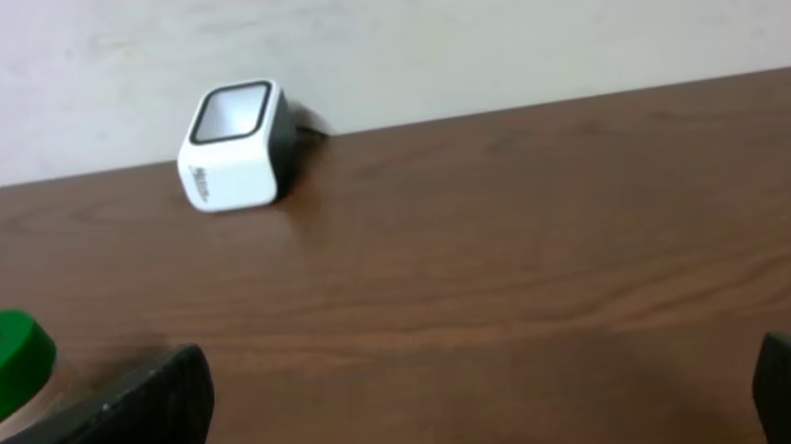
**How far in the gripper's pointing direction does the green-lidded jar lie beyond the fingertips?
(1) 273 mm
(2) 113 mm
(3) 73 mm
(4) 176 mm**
2

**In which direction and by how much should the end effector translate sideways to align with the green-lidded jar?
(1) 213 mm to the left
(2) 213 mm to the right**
1

